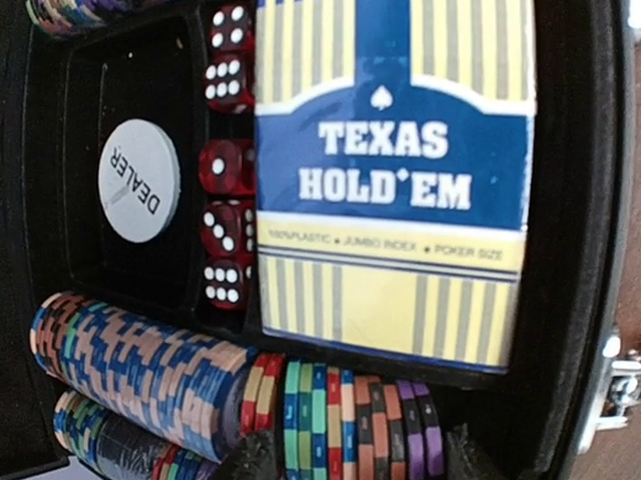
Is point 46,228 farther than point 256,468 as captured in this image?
Yes

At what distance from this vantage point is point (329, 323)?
0.102 m

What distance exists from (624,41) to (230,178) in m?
0.101

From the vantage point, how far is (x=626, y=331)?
0.303 ft

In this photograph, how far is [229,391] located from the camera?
4.14 inches

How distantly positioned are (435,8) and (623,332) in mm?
98

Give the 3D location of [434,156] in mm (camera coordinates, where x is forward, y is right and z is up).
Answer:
(83, 23, 17)

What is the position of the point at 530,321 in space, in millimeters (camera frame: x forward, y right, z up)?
(81, 45, -18)

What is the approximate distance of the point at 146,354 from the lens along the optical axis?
11.8cm

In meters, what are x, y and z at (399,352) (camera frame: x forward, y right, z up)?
(0.096, 0.019, -0.027)

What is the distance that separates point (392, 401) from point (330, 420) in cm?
1.5

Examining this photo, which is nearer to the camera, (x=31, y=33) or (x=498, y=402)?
(x=498, y=402)

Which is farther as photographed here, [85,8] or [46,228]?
[46,228]

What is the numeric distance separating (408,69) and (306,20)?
0.091ft

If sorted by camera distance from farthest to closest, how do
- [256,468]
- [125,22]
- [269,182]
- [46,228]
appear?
[46,228] > [125,22] > [269,182] > [256,468]

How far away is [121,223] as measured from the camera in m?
0.155

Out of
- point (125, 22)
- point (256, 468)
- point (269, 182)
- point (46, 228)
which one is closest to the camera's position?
point (256, 468)

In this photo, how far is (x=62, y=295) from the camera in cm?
15.2

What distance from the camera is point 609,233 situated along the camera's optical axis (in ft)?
0.213

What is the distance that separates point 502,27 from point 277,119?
0.055 m

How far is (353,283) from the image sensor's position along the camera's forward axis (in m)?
0.097

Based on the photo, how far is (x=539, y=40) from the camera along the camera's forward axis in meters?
0.069

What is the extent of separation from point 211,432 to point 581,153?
0.109m
